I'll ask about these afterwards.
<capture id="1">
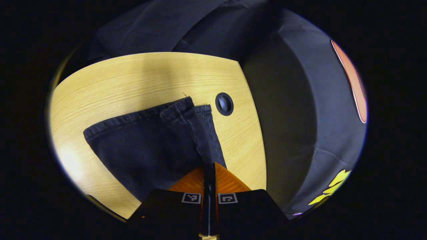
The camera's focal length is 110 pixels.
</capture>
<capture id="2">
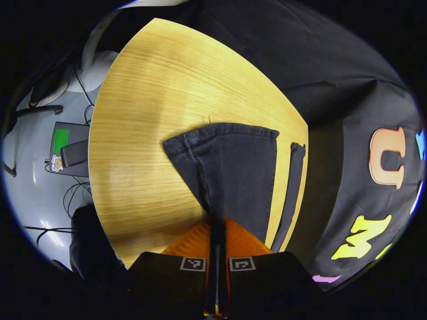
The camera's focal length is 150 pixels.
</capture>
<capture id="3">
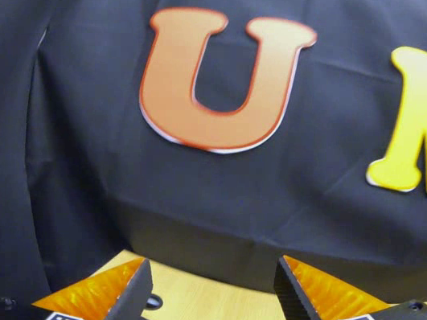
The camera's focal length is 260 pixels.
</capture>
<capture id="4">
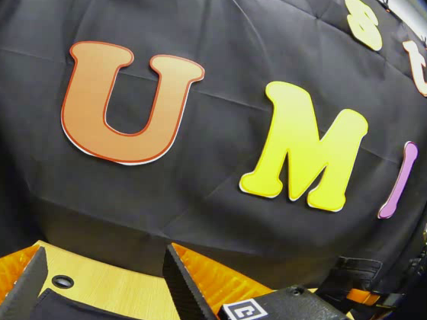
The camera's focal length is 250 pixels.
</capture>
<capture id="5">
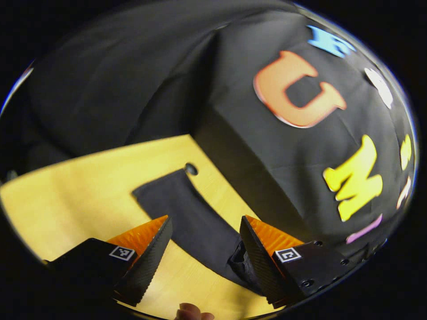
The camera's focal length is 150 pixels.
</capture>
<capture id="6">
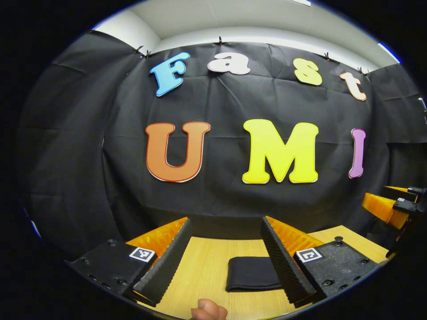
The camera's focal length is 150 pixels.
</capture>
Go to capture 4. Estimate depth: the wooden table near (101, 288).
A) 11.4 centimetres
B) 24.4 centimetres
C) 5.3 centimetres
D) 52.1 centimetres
D)
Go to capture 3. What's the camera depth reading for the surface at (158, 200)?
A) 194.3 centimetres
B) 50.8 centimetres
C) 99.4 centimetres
B)
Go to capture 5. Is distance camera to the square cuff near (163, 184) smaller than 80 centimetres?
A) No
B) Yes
B)
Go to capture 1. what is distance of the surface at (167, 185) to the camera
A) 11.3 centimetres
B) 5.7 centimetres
A)
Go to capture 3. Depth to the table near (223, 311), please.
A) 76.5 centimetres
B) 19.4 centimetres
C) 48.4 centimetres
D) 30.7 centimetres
C)
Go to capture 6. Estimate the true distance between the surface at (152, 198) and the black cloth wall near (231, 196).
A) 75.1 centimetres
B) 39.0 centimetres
B)
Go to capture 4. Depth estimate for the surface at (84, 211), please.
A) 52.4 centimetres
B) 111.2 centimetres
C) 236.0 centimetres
A)
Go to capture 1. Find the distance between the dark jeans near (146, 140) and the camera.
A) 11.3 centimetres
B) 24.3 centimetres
A)
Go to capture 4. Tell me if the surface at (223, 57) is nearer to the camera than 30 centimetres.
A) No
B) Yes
A)
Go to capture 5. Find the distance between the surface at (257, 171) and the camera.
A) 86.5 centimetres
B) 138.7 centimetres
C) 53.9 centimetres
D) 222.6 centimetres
C)
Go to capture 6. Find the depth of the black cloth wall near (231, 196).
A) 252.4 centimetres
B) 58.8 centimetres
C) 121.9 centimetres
B)
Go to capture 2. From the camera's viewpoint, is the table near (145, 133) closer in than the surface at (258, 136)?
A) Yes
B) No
A)
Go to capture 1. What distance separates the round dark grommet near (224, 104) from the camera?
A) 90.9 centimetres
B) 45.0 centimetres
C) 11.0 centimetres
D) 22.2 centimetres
D)
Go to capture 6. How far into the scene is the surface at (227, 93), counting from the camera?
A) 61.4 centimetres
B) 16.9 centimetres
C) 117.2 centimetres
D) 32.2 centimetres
A)
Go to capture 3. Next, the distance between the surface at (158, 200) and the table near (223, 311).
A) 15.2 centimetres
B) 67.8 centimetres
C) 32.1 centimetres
C)
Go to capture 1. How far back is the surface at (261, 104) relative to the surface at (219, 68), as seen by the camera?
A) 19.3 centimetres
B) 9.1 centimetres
B)
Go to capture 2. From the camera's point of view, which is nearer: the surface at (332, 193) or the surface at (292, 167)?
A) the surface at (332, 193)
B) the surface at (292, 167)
B)
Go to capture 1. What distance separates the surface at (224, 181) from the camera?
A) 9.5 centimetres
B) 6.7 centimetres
A)
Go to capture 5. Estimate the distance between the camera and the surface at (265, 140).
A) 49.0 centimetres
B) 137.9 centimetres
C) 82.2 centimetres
A)
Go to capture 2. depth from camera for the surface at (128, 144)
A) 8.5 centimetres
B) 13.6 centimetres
A)
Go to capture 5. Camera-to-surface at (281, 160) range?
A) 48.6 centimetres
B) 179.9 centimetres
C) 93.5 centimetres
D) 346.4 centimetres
A)
